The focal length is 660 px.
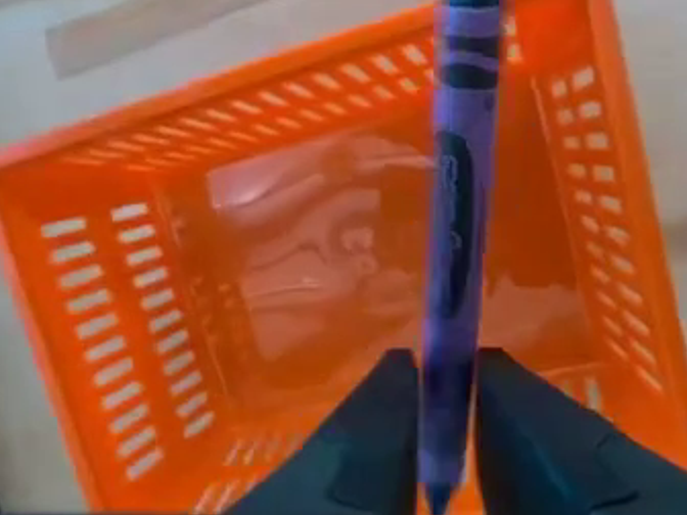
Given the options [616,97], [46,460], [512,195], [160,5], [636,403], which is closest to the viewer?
[616,97]

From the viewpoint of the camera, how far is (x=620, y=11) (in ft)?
0.563

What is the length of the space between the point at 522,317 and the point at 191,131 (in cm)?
10.6

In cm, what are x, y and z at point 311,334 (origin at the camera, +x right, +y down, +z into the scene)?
(-1.0, 2.4, 21.2)

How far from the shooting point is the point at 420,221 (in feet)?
0.641

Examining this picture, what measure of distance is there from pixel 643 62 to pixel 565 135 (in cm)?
3.3

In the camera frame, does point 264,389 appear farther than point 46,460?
No

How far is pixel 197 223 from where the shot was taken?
0.215 meters

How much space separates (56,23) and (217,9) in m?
0.056

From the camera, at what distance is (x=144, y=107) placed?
0.151 metres

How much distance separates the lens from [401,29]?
5.22 inches

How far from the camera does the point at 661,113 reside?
17.3 cm

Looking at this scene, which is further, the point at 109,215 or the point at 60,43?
the point at 60,43

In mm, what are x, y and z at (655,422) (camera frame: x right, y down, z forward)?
(70, 37, 143)

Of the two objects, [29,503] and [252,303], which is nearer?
[252,303]

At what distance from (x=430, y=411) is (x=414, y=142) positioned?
0.111 m

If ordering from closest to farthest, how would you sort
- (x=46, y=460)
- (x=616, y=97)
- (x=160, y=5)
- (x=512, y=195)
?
(x=616, y=97) → (x=512, y=195) → (x=160, y=5) → (x=46, y=460)

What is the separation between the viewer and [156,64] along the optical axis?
0.212m

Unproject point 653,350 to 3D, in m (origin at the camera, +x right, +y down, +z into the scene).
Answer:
(0.066, 0.020, 0.135)

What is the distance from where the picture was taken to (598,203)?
0.495 ft

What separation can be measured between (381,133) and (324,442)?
13.4 centimetres

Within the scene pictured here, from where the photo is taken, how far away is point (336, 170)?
200 mm

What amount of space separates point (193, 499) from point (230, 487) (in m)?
0.011
